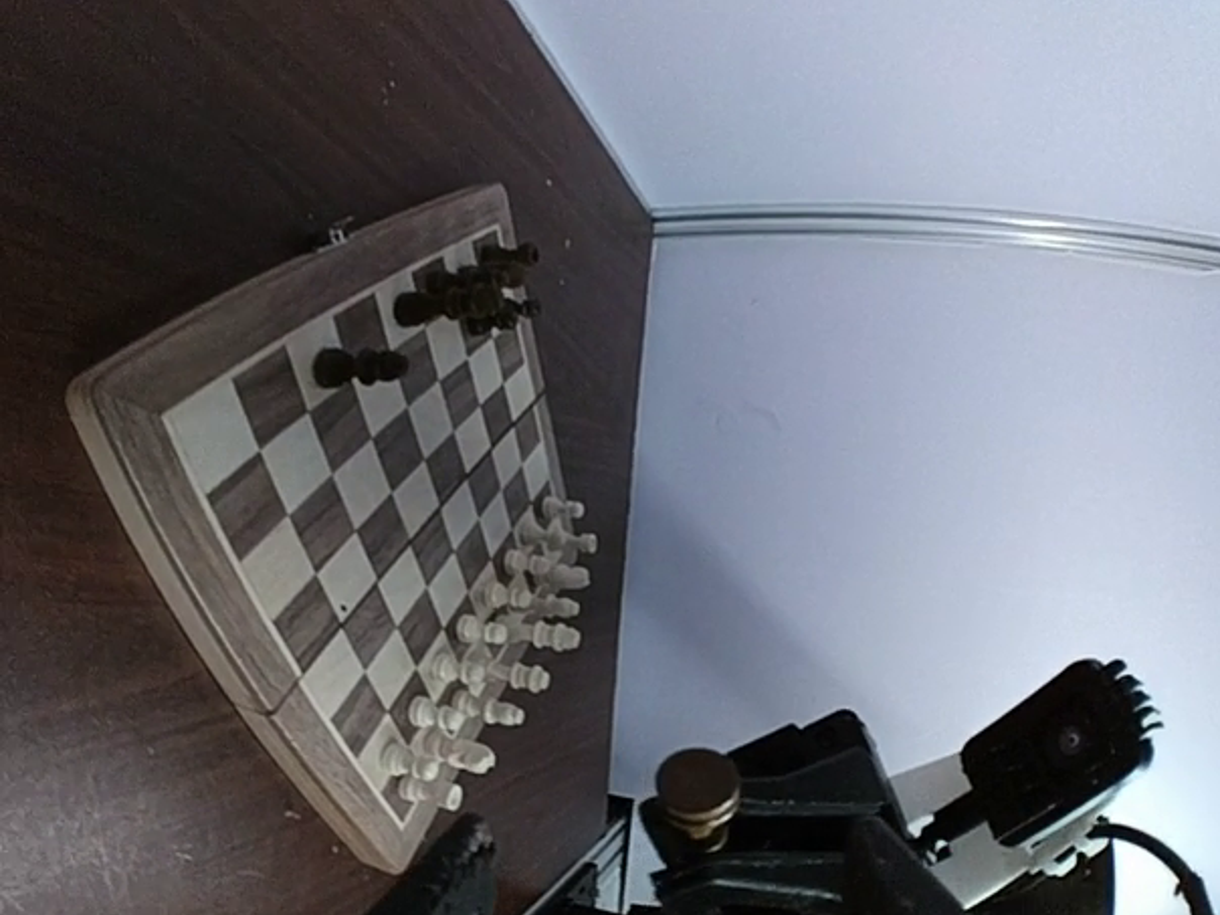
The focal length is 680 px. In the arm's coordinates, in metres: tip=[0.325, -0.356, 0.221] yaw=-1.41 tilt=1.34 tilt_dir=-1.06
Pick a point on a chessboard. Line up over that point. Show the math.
Chessboard: pixel (356, 546)
Going straight down, the gripper lands at: (27, 650)
Offset right in the picture ≈ 0.150 m
Offset up in the picture ≈ 0.016 m
Picture right, in the arm's axes = (cos(yaw), sin(yaw)) = (cos(-1.41), sin(-1.41)) = (0.160, -0.987)
Picture up, in the arm's axes = (-sin(yaw), cos(yaw)) = (0.987, 0.160)
Move = offset right · picture right + offset up · picture up = 0.150 · (0.160, -0.987) + 0.016 · (0.987, 0.160) = (0.040, -0.145) m
New position = tip + move = (0.325, -0.356) + (0.040, -0.145) = (0.365, -0.501) m
Length of the move = √(0.040² + (-0.145)²) = 0.150 m
Already lined up (within 0.02 m)? 0.150 ≥ 0.02, so no
